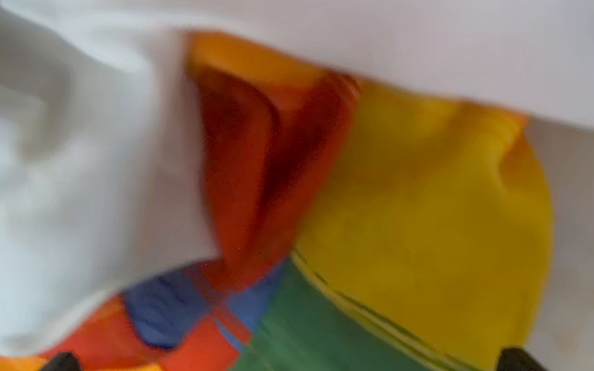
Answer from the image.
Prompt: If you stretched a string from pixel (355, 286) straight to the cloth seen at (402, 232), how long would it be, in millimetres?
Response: 18 mm.

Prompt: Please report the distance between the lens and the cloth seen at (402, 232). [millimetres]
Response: 114 mm.

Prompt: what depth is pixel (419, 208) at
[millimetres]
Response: 111 mm.

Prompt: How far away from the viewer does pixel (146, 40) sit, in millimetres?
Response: 84 mm.

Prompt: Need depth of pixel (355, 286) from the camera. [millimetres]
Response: 121 mm.

